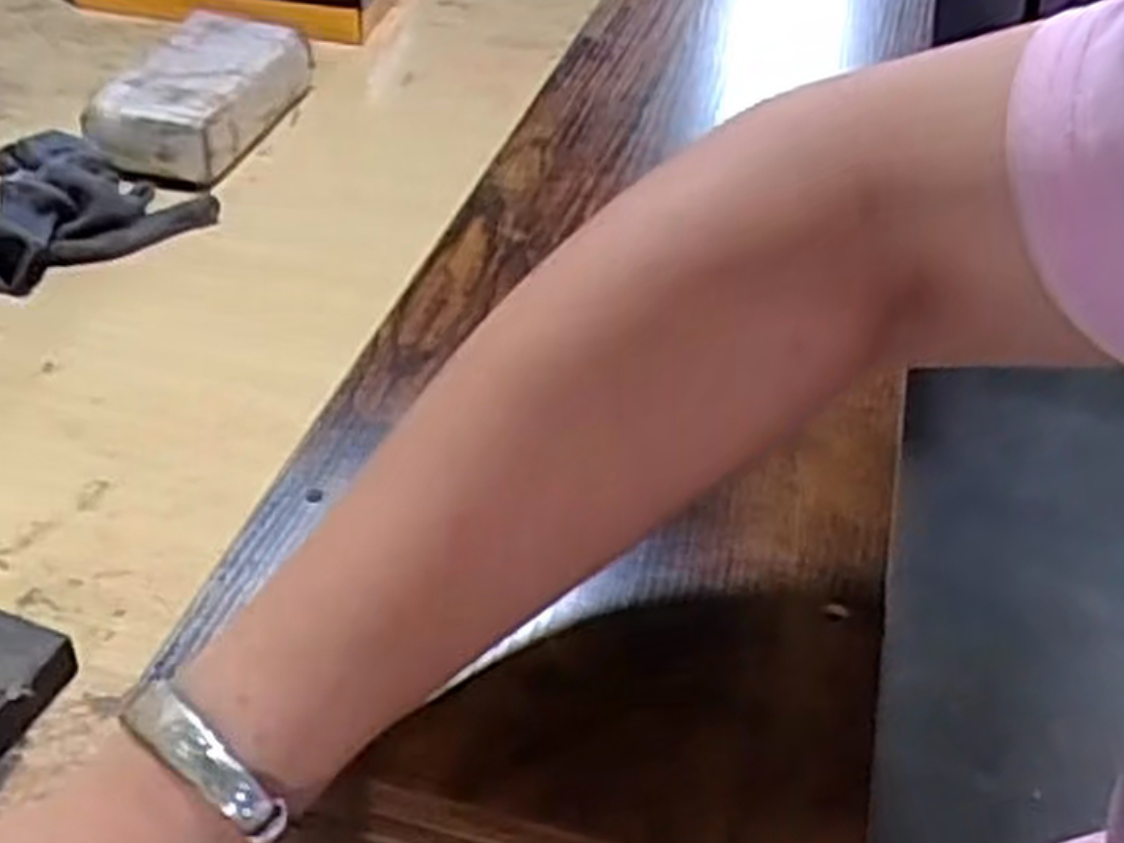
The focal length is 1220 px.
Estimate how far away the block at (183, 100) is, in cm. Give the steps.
Endpoints: (125, 171), (278, 25)
Real size ≈ 18.1 cm
Size in pixels = √((278 - 125)² + (171 - 25)²) = 211 px
Distance from the camera = focal length × real size / size in pixels = 1220 × 18.1 / 211 = 104.7 cm
